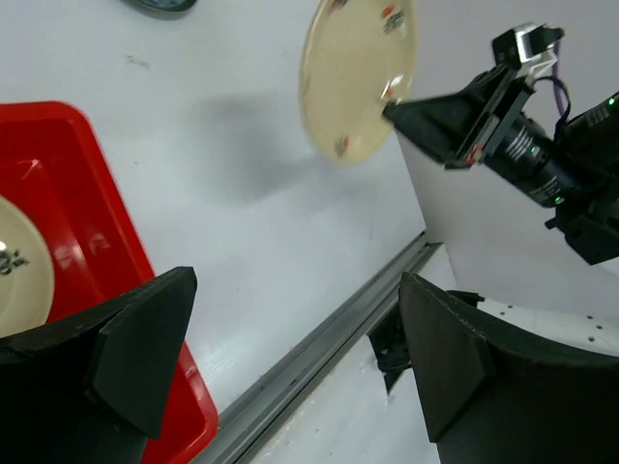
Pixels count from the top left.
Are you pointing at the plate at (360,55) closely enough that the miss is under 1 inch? no
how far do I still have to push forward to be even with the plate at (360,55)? 9.2 inches
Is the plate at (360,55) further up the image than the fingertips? yes
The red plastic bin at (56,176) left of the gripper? yes
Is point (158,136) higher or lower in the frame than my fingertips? higher
